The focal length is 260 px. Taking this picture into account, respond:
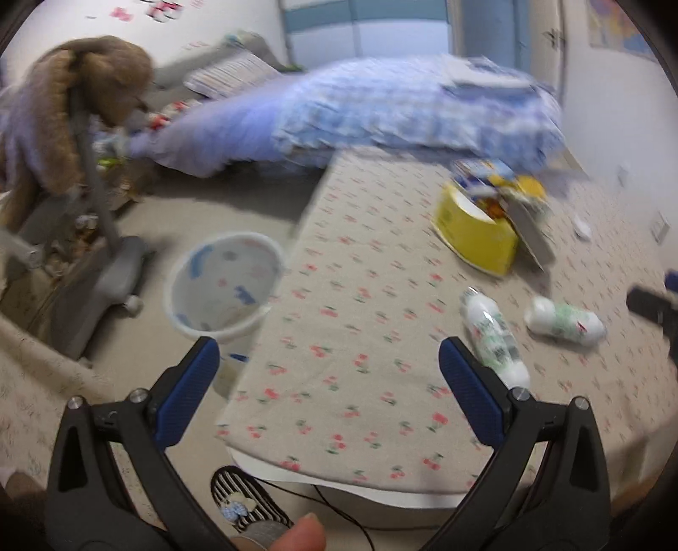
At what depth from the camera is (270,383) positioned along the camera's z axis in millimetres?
223

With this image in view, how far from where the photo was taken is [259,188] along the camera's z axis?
1100mm

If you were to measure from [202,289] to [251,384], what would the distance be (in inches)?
9.37

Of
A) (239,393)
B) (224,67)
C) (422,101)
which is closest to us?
(239,393)

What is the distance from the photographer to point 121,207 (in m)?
1.332

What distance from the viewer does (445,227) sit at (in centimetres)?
30.9

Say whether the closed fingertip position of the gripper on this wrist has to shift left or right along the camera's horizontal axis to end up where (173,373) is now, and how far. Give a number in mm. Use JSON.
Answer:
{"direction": "left", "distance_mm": 54}

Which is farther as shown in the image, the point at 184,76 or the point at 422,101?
the point at 184,76

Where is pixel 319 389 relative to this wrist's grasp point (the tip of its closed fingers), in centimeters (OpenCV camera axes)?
(-0.8, 7.5, 8.5)

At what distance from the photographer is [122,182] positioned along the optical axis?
122.0 centimetres

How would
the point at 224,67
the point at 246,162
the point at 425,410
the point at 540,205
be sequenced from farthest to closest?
the point at 224,67 → the point at 246,162 → the point at 540,205 → the point at 425,410

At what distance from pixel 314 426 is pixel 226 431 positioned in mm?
79

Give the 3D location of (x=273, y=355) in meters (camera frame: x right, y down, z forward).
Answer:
(-0.054, 0.088, 0.244)

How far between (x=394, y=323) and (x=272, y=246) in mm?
206

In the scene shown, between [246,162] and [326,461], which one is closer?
[326,461]

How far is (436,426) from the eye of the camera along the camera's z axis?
177mm

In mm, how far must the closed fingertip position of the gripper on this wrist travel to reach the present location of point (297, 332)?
137

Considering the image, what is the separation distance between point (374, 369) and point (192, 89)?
1.878m

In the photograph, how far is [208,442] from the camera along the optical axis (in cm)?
43.2

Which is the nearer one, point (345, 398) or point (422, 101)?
point (345, 398)

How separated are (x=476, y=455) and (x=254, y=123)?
3.032 ft

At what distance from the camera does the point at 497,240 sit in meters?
0.244

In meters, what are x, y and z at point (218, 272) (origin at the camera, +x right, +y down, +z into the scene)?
(-0.190, 0.009, 0.423)

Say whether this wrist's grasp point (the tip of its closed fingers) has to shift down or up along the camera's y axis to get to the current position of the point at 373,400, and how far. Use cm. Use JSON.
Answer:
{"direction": "down", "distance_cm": 8.1}

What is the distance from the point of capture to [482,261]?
0.271 metres

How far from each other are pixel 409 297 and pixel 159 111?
1.558 m

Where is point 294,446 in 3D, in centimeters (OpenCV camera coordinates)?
(-2.8, 15.0, 17.9)
